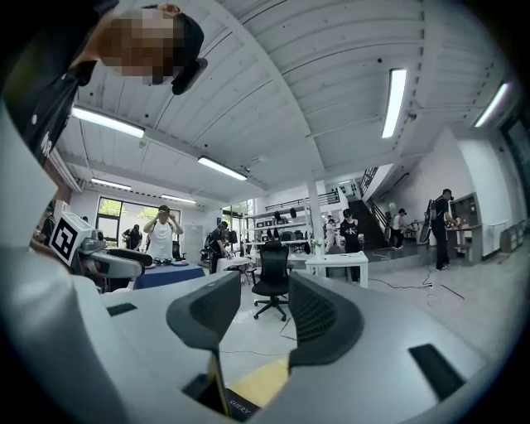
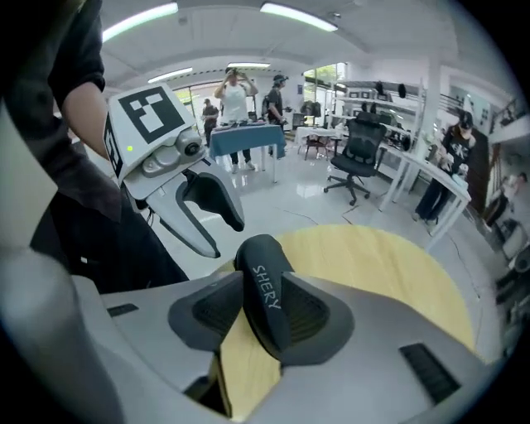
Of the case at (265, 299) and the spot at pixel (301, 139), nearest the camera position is the case at (265, 299).
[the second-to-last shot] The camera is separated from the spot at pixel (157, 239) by 5 ft.
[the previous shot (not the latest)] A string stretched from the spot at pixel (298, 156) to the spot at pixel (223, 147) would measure 6 ft.
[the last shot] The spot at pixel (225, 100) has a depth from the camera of 5 ft.
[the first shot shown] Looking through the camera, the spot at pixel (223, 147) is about 8 ft away.
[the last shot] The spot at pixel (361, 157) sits 5 ft from the camera.
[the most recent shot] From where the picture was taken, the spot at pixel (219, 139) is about 4 ft away.
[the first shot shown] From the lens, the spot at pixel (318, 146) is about 8 ft away.
